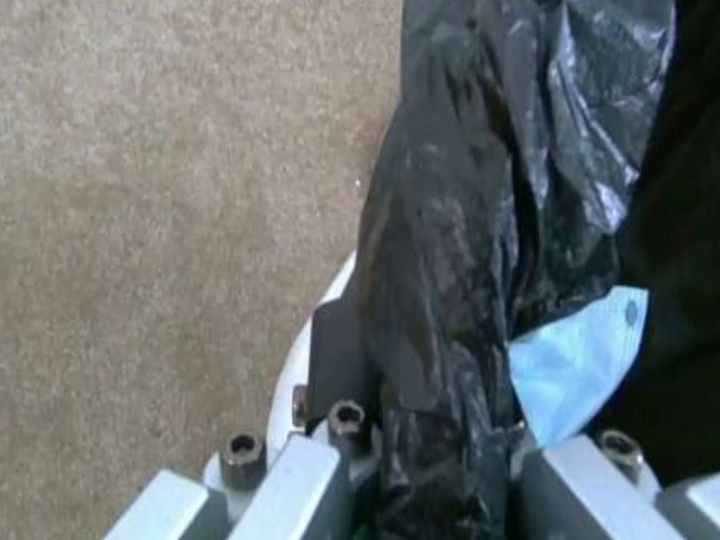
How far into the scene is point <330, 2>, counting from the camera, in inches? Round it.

~22 in

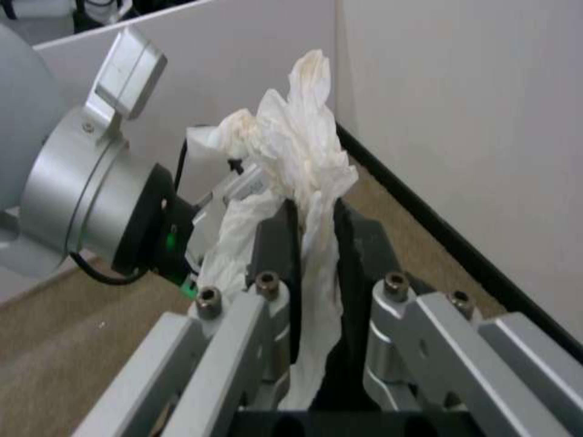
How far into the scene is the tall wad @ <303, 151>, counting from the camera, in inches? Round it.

~5 in

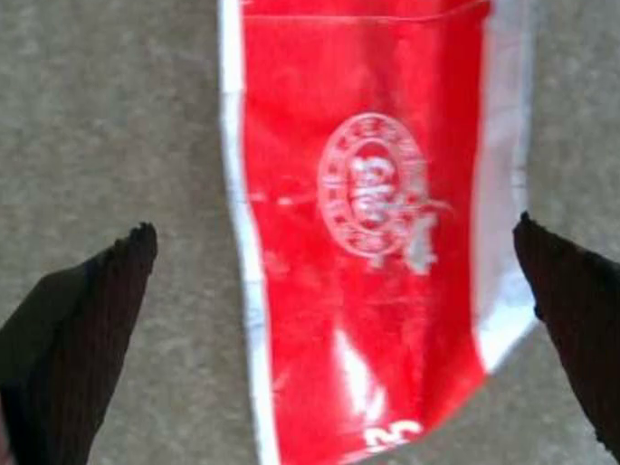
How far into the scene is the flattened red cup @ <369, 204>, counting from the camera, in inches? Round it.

~6 in

